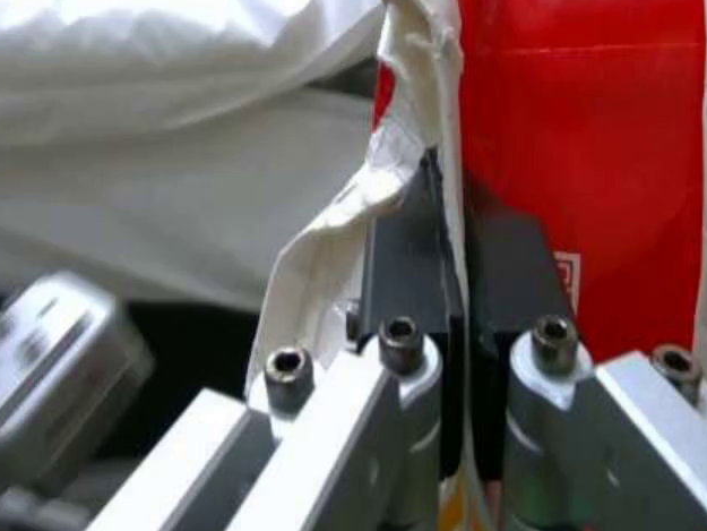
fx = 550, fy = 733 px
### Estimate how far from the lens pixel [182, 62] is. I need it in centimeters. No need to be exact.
I'd say 55 cm.

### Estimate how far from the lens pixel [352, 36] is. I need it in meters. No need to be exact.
Its depth is about 0.65 m.

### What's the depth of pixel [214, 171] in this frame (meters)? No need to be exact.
0.60 m.

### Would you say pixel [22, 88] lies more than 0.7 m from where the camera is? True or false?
false

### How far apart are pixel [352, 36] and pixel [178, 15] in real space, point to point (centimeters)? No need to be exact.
It comes to 20 cm.

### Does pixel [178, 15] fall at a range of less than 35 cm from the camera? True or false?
false

